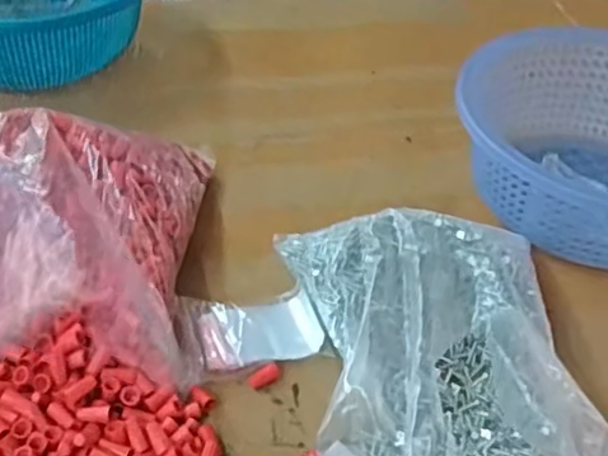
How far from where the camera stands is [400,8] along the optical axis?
1.049 metres

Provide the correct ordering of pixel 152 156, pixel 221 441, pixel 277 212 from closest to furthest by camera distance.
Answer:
pixel 221 441 → pixel 152 156 → pixel 277 212

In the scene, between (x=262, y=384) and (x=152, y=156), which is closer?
(x=262, y=384)

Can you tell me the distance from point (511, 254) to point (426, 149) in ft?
0.694

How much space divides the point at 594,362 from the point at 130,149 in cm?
40.6

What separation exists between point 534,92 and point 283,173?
264 millimetres

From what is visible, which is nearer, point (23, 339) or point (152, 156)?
point (23, 339)

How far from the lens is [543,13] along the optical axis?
1046 millimetres

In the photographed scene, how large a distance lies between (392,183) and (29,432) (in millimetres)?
416

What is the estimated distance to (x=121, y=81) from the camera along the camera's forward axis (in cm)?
84.6

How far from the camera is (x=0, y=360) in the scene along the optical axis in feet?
1.622

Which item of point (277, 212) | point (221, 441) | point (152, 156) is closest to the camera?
point (221, 441)

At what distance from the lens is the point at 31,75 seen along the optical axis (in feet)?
2.625

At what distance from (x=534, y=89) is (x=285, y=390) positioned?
41.2cm

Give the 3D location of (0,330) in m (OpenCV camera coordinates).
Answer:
(-0.203, 0.069, 0.492)

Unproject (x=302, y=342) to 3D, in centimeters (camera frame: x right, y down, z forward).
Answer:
(-0.3, 8.6, 56.6)

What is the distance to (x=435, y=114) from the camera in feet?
2.651

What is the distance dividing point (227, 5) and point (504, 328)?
0.604 meters

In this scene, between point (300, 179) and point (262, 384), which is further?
point (300, 179)

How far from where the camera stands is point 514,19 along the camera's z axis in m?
1.055

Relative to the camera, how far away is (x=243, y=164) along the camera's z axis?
73.2 cm

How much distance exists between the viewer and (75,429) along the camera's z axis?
0.477 metres

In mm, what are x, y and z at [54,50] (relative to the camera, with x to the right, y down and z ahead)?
(-272, -193, 801)
